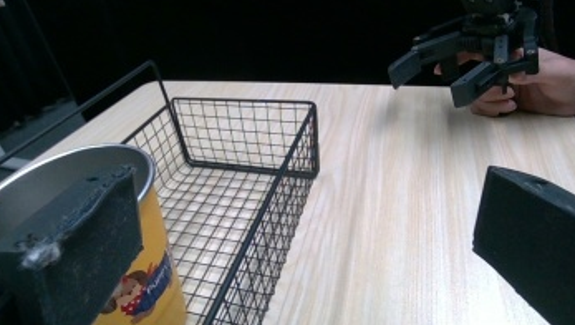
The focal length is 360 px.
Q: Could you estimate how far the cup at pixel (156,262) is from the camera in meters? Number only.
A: 0.185
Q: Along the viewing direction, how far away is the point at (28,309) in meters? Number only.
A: 0.053
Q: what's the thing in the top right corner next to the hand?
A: a black robotic gripper
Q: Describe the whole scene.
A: A black wire basket with a handle sits empty-looking on a light wood-grain table, and a yellow container with a cartoon figure on it is at the lower left by a dark gripper finger. Another dark gripper finger is at the right edge, and a second black gripper is at the top right with a person's hand near it. The background is mostly black.
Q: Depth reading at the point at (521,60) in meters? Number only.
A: 0.304
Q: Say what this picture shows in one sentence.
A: A wrist-camera view of a light wood table with a black wire basket, a yellow metal container held at the left by the gripper, and another gripper with a hand beside it at the top right.
